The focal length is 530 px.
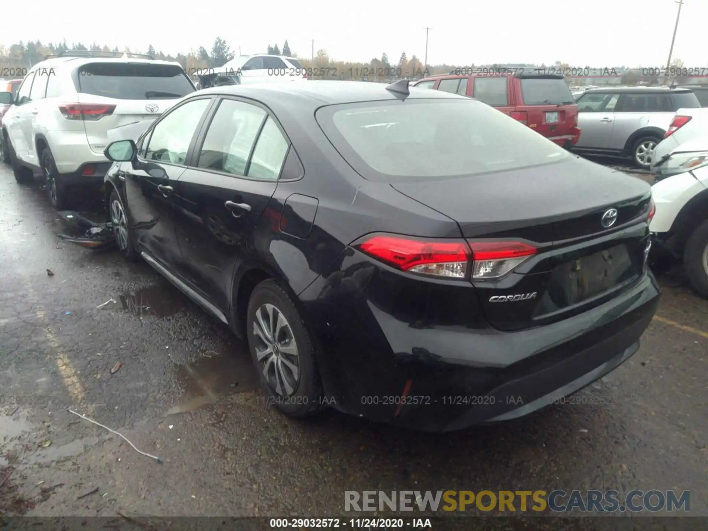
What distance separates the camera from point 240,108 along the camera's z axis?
10.5 feet

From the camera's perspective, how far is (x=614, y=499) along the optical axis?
2.34 meters

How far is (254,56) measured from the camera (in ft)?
74.1

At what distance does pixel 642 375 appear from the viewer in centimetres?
326

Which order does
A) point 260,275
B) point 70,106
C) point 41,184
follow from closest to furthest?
1. point 260,275
2. point 70,106
3. point 41,184

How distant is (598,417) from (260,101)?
8.49 feet

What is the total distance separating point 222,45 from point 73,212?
69219 millimetres

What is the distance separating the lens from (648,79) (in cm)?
3891

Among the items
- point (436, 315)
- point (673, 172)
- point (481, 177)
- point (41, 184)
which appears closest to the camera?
point (436, 315)

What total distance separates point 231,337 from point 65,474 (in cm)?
146

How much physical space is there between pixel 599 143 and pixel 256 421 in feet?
35.3

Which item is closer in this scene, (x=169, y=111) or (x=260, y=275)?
(x=260, y=275)

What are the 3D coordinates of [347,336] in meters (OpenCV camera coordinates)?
(-0.03, 0.30, 2.23)

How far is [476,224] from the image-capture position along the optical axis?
2004 mm

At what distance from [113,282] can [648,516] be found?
4346 mm

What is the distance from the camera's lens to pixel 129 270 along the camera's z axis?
5043 millimetres

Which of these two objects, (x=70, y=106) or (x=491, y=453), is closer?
(x=491, y=453)

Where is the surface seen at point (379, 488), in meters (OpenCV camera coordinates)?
(0.12, 1.03, 2.42)

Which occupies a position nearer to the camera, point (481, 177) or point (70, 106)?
point (481, 177)

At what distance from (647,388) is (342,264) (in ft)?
7.04

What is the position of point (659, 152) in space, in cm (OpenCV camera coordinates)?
(343, -128, 591)

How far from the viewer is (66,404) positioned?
3018 mm

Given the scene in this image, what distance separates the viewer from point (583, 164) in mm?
2746
